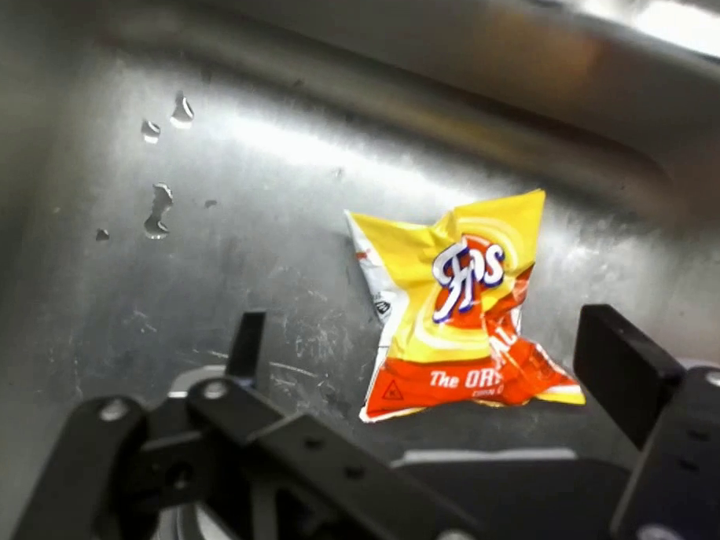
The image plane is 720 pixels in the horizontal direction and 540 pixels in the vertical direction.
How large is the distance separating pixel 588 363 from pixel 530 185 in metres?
0.192

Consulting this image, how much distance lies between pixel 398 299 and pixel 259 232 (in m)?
0.089

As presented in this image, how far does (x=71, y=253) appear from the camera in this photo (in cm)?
32.4

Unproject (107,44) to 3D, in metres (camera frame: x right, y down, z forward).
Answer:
(-0.142, -0.127, 0.314)

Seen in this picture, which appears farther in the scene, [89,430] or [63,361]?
[63,361]

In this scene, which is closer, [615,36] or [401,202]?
[615,36]

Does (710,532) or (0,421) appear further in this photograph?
(0,421)

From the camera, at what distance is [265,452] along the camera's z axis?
0.089 m

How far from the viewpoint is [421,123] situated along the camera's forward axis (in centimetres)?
33.0

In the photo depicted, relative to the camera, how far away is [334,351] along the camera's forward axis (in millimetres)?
333

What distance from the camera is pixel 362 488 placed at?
0.082 meters

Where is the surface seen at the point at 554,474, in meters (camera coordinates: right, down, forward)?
(0.031, 0.033, 0.096)

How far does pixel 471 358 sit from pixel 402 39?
0.171 meters

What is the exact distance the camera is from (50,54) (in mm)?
288

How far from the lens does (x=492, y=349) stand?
0.325 metres

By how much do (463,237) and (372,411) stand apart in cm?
11.0

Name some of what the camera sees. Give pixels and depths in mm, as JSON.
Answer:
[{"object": "packet", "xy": [462, 303], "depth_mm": 324}]

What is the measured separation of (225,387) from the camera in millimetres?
114
